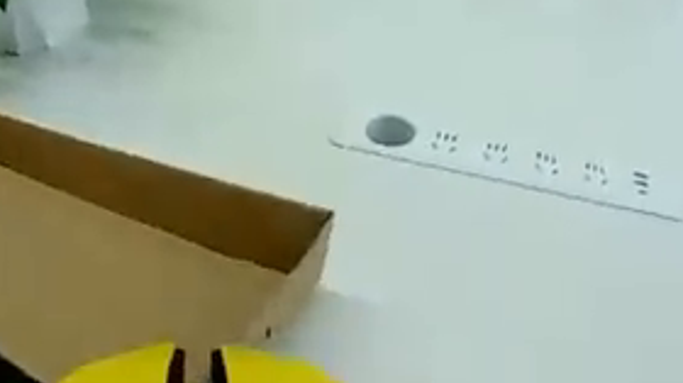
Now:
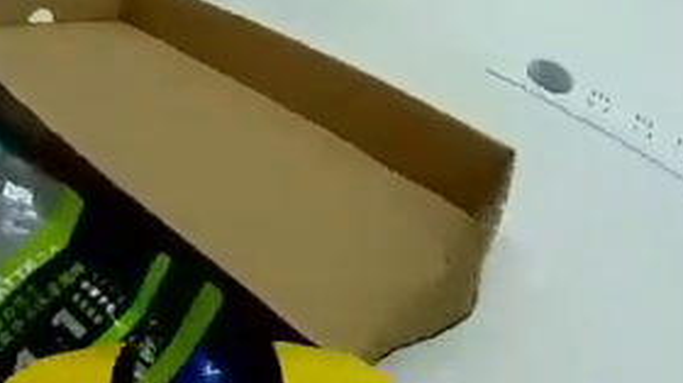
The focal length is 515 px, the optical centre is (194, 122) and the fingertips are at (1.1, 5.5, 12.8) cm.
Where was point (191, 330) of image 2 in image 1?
out of view
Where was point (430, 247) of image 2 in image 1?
[244, 320]
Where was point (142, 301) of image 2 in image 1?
out of view
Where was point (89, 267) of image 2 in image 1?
out of view
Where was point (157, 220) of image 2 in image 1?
out of view
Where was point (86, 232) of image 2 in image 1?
out of view
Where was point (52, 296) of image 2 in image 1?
out of view
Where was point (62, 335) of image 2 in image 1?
out of view
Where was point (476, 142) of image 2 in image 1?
[294, 211]
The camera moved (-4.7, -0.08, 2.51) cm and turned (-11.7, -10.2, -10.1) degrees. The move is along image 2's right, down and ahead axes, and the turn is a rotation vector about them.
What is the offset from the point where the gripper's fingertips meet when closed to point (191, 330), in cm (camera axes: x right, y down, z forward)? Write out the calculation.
In image 1: out of view, so can't triangulate
Depth by eye ≈ 14.5 cm
Right of the camera ≈ -0.1 cm
Down from the camera ≈ 6.2 cm
Offset = (right, down, depth) - fingertips = (-0.1, 6.2, 14.5) - (1.1, 5.5, 12.8) = (-1.2, 0.7, 1.7) cm
Is that point where the fingertips would close? no
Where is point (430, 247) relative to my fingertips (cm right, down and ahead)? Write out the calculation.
In image 1: (244, 320)
Lens distortion: too large to triangulate
Depth by eye ≈ 19.4 cm
Right of the camera ≈ 9.8 cm
Down from the camera ≈ 5.2 cm
Offset = (right, down, depth) - fingertips = (9.8, 5.2, 19.4) - (1.1, 5.5, 12.8) = (8.7, -0.3, 6.6) cm
Is that point where the fingertips would close? no
